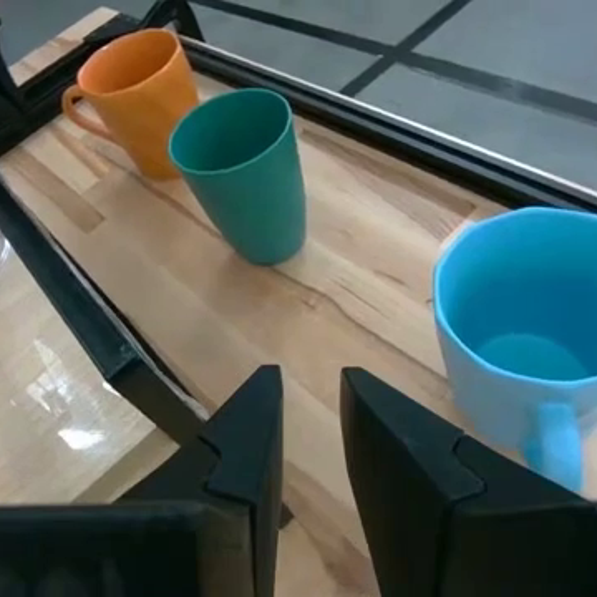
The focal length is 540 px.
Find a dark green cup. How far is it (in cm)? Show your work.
Location: (232, 143)
Opposite edges: (224, 96), (252, 262)
Apparent span = sqrt((252 - 224)^2 + (262 - 96)^2) = 168 px
Physical span ≈ 11.2 cm
Depth = focal length * physical span / apparent span = 540 * 11.2 / 168 = 36.0 cm
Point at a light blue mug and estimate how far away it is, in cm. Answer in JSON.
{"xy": [553, 291], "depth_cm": 26.2}
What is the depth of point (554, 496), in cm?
6.2
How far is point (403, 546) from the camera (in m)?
0.08
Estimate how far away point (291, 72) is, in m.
2.08
